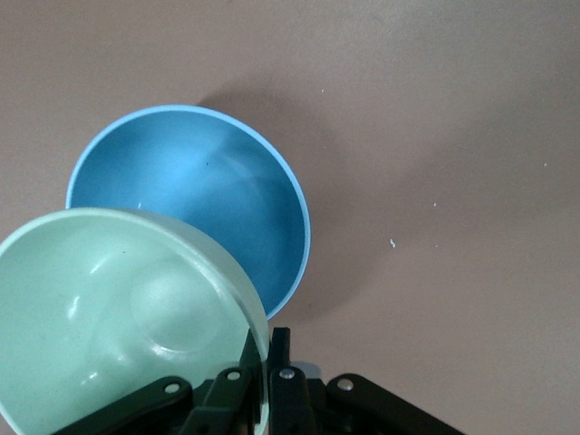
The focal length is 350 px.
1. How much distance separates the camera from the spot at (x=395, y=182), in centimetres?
Roughly 22.5 cm
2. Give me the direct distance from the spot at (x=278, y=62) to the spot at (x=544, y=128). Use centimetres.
Roughly 16.4 cm
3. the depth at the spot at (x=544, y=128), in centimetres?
Roughly 20.8 cm
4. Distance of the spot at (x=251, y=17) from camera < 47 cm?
Yes
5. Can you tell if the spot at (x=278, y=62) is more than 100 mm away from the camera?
Yes
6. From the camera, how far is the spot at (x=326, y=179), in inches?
Roughly 8.9 in
